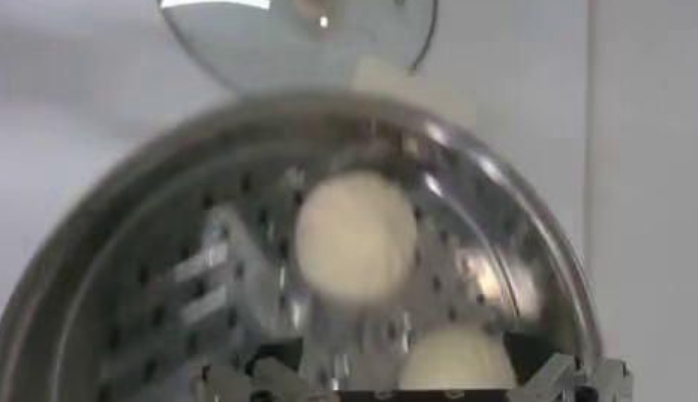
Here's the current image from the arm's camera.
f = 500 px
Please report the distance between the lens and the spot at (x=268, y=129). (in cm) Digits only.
26.7
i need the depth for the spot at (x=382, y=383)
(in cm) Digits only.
30.1
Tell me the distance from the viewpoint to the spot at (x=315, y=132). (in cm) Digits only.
28.1
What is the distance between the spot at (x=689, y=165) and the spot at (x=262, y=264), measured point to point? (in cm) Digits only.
41.5
